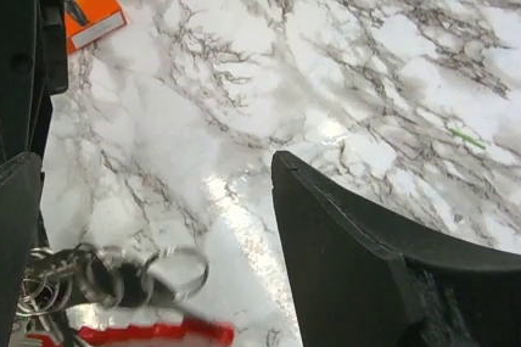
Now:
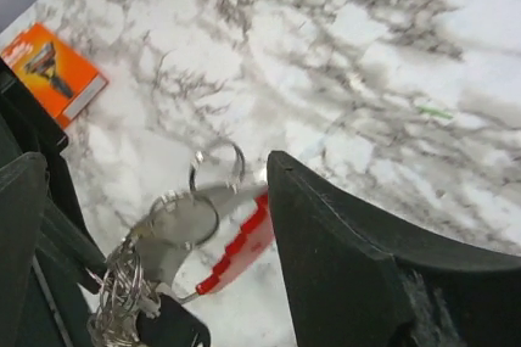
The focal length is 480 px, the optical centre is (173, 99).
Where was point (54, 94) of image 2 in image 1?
[68, 18]
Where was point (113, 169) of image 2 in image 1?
[109, 109]
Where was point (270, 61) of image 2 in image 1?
[305, 47]
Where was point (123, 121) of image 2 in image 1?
[133, 64]
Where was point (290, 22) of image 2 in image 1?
[334, 16]
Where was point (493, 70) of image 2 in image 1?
out of view
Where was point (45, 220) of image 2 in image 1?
moved
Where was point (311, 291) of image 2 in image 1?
on the gripper
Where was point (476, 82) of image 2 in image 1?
[517, 121]
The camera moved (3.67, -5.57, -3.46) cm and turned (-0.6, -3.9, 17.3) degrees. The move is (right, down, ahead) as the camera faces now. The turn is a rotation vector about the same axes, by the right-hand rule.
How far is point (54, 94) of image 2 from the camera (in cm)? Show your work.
Match in image 1: (68, 18)
Lens distortion: small
With the camera's turn undone = (68, 18) rotated by (0.6, 3.9, -17.3) degrees = (81, 44)
Shift in y = 44 − 94 = -50 px
Pixels from centre = 44 − 99 = -55 px
Depth = (focal length × move down − pixels from centre × move ahead) ÷ shift = (480 × (-5.57) − (-55) × (-3.46)) ÷ (-50) = (-2673.6 − 190.3) ÷ (-50) = -2863.9 ÷ (-50) = 57.3 cm
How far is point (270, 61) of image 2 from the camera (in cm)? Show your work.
Match in image 1: (305, 47)
Lens distortion: small
With the camera's turn undone = (305, 47) rotated by (0.6, 3.9, -17.3) degrees = (318, -2)
Shift in y = -2 − 61 = -63 px
Pixels from centre = -2 − 99 = -101 px
Depth = (focal length × move down − pixels from centre × move ahead) ÷ shift = (480 × (-5.57) − (-101) × (-3.46)) ÷ (-63) = (-2673.6 − 349.46) ÷ (-63) = -3023.06 ÷ (-63) = 48.0 cm
